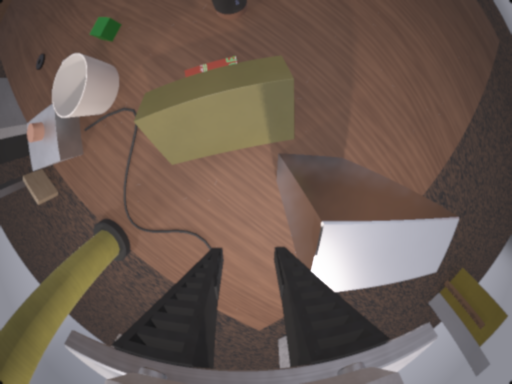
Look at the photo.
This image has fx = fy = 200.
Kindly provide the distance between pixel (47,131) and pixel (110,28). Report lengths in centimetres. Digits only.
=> 21
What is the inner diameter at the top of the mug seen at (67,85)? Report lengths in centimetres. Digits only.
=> 9
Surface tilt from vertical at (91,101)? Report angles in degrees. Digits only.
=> 2
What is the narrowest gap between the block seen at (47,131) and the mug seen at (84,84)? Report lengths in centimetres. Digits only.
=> 2
